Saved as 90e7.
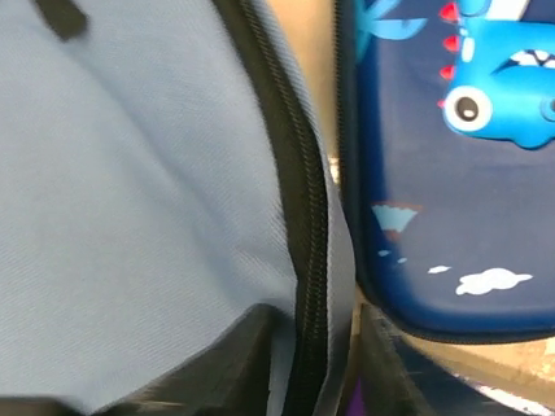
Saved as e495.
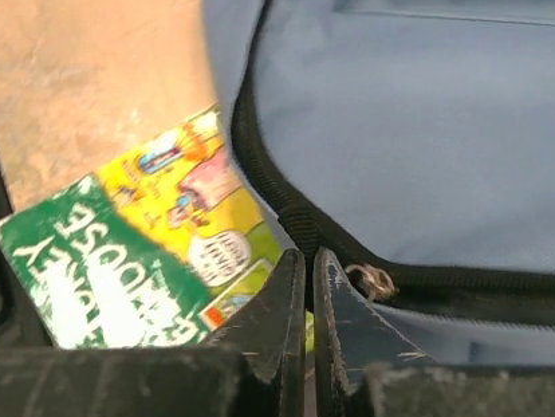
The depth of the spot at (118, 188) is 26 cm.
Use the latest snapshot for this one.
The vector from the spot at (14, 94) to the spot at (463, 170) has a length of 26 cm.
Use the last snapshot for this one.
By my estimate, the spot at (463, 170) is 24 cm from the camera.
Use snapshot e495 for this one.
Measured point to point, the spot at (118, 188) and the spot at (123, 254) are 3 cm apart.
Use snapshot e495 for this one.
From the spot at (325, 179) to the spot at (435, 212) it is 5 cm.
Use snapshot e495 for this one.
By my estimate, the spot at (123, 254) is 25 cm from the camera.
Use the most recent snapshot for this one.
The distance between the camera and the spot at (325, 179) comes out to 24 cm.
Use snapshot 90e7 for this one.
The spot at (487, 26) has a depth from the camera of 16 cm.
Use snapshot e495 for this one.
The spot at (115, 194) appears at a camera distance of 26 cm.
